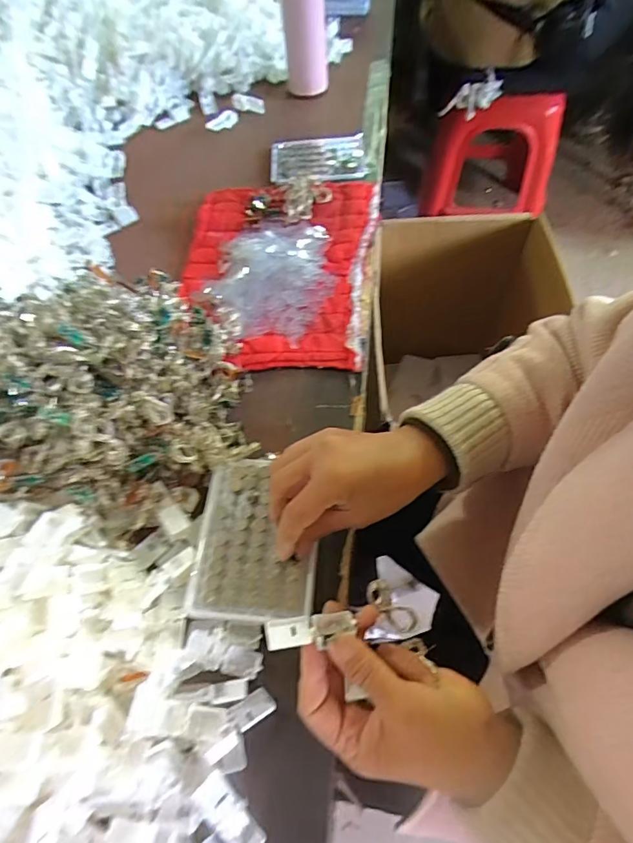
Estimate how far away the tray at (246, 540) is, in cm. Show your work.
Edges: (251, 459), (251, 623)
Physical size: about 13.3 cm
Size in the image = 623 - 459 = 164 px
Focal length: about 460 px
Distance from the camera = focal length * physical size / size in the image = 460 * 13.3 / 164 = 37.3 cm
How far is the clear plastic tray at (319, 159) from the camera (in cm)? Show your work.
Edges: (270, 166), (366, 155)
Physical size: about 13.6 cm
Size in the image = sqrt((366 - 270)^2 + (166 - 155)^2) = 97 px
Distance from the camera = focal length * physical size / size in the image = 460 * 13.6 / 97 = 64.5 cm
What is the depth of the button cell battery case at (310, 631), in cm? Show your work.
Edges: (265, 639), (356, 625)
Physical size: about 5.9 cm
Size in the image = sqrt((356 - 265)^2 + (639 - 625)^2) = 92 px
Distance from the camera = focal length * physical size / size in the image = 460 * 5.9 / 92 = 29.5 cm
